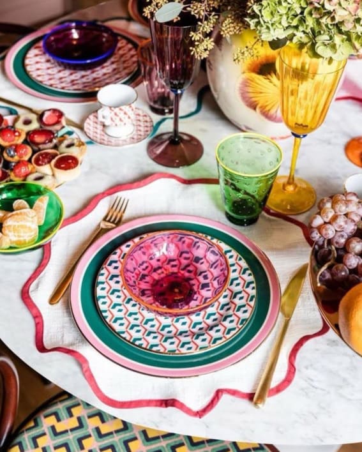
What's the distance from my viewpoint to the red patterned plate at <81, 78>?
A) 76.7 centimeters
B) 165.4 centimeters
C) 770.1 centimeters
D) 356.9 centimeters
B
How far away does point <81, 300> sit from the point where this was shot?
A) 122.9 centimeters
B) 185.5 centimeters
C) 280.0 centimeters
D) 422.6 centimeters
A
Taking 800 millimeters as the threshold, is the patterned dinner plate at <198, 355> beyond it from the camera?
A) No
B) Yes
B
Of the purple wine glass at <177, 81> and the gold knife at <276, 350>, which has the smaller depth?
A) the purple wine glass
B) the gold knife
B
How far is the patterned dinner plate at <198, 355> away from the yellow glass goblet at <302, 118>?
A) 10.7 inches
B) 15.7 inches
B
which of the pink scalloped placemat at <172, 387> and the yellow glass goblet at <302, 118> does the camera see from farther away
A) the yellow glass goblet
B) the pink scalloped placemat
A
